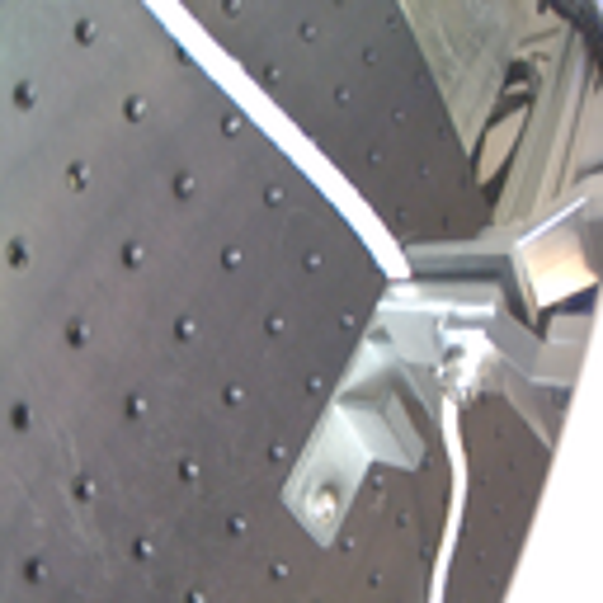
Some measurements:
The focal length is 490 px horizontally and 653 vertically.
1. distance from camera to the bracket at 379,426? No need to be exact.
roughly 18 cm
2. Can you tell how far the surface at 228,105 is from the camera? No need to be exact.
roughly 17 cm
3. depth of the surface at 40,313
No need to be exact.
roughly 13 cm
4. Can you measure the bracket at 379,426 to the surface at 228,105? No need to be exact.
roughly 10 cm
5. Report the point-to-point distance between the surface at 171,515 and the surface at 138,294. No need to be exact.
roughly 6 cm
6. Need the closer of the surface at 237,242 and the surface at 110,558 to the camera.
the surface at 110,558
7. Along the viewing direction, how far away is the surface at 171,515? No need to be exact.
roughly 15 cm
